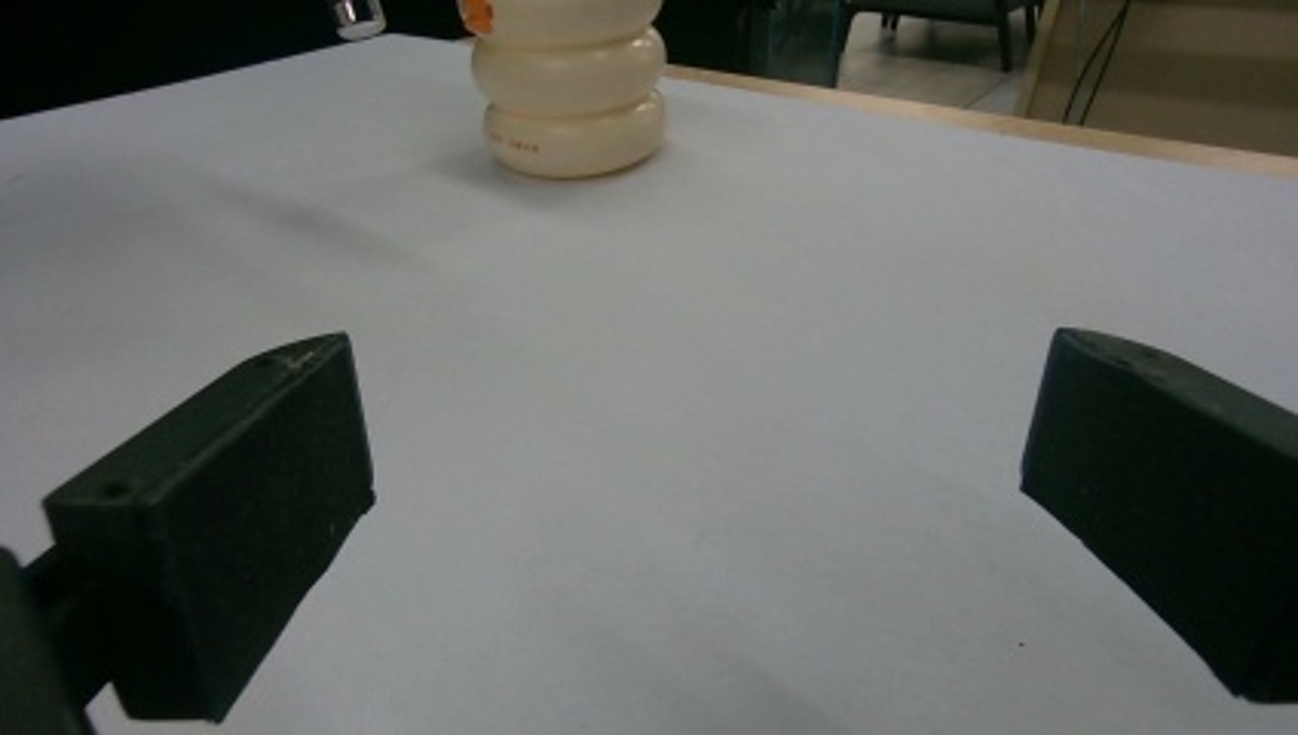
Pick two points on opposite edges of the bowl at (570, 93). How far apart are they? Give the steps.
Actual size ≈ 9.4 cm
Edges: (476, 82), (659, 68)
Size in the image = √((659 - 476)² + (82 - 68)²) = 184 px
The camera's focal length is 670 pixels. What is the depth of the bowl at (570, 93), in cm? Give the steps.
Distance from the camera = focal length · actual size / size in the image = 670 · 9.4 / 184 = 34.2 cm
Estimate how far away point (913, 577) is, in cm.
15.5
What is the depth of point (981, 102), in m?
2.615
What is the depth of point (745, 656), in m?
0.142
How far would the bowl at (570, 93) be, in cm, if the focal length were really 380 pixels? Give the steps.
Distance from the camera = focal length · actual size / size in the image = 380 · 9.4 / 184 = 19.4 cm
